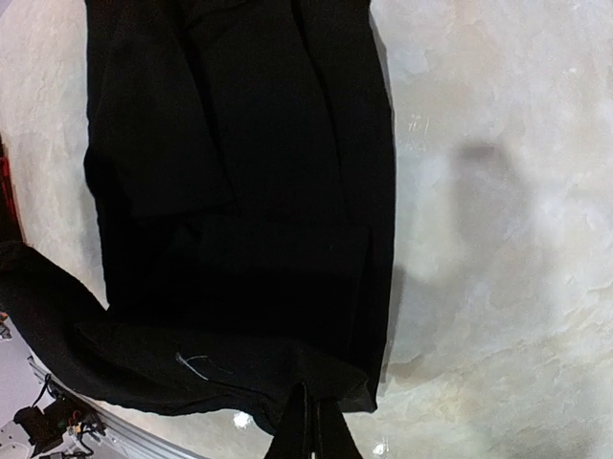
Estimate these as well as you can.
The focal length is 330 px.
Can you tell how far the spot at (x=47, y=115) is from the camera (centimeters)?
approx. 28.4 centimeters
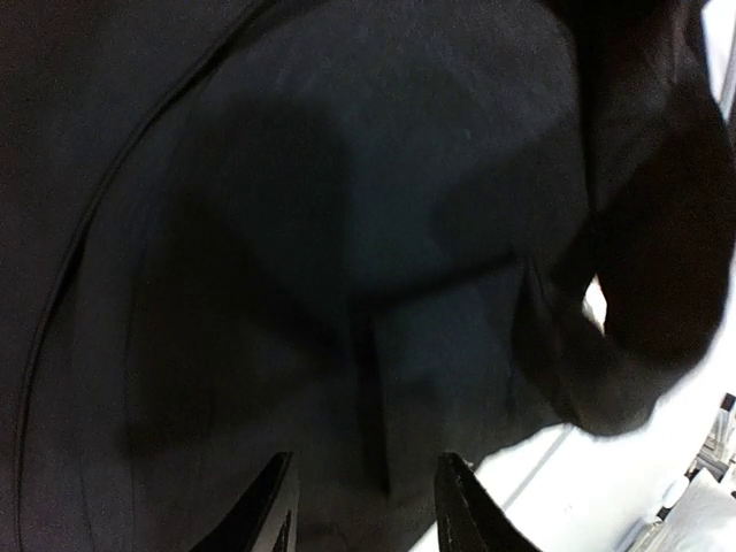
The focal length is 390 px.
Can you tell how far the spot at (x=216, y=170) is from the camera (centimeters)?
approx. 9.0 centimeters
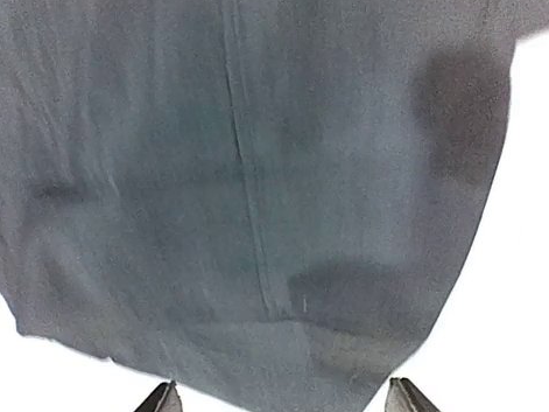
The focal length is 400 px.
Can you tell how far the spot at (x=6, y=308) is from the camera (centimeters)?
approx. 26.8 centimeters
